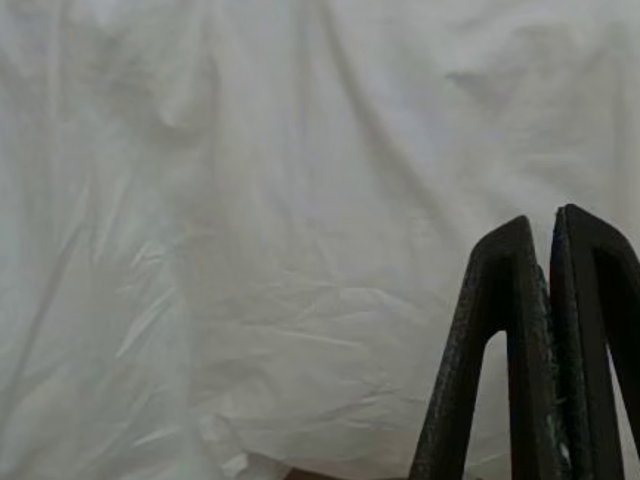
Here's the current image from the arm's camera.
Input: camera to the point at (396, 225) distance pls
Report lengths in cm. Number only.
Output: 49.2
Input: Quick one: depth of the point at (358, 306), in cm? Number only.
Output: 51.1
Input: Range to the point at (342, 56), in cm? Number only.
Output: 49.6
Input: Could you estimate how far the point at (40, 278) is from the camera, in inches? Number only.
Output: 23.7
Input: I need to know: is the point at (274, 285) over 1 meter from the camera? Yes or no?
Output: No.
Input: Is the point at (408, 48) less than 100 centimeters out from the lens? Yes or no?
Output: Yes.
